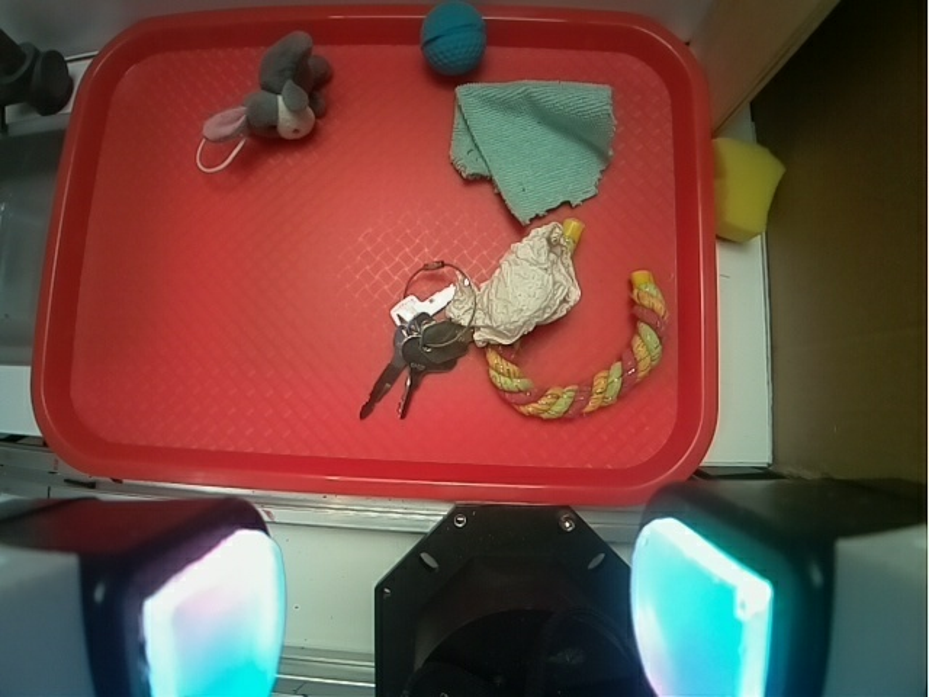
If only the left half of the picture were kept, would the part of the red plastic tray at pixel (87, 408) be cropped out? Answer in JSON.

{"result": "no"}

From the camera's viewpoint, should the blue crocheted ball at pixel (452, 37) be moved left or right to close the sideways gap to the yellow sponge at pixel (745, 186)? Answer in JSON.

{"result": "right"}

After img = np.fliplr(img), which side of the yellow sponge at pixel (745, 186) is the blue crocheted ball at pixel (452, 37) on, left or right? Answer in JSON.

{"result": "right"}

